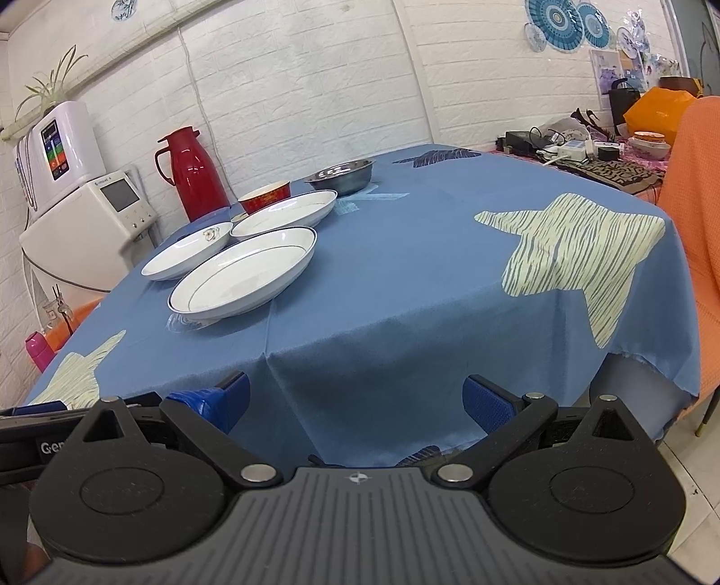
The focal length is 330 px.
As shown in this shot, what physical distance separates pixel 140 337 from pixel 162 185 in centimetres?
83.0

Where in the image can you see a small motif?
(211, 235)

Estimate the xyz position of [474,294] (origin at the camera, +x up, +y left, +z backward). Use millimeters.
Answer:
(0, -84, -241)

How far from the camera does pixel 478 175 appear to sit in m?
0.51

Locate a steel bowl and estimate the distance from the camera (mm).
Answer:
[342,176], 568 mm

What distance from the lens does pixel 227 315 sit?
0.29 m

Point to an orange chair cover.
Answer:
(702, 216)

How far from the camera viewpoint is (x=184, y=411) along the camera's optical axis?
0.08 m

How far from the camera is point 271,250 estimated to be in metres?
0.41

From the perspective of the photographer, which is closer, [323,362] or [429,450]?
[323,362]

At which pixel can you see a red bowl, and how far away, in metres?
(264, 196), 0.583 metres

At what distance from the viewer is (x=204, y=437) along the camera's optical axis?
66 mm

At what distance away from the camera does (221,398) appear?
10.3cm

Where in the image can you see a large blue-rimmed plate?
(245, 275)

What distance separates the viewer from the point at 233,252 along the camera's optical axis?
418 mm

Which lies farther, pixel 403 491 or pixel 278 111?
pixel 278 111

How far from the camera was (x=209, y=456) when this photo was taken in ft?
0.19

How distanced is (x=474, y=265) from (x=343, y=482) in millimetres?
246

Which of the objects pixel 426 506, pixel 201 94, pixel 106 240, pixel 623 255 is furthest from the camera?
pixel 201 94

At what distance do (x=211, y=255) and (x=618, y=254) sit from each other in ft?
1.71

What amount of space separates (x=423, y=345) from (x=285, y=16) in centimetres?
107.4

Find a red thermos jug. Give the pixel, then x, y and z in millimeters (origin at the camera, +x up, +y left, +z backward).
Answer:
(194,173), at (351, 485, -849)

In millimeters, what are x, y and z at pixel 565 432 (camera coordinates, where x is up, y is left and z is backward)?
(-38, -57, -76)
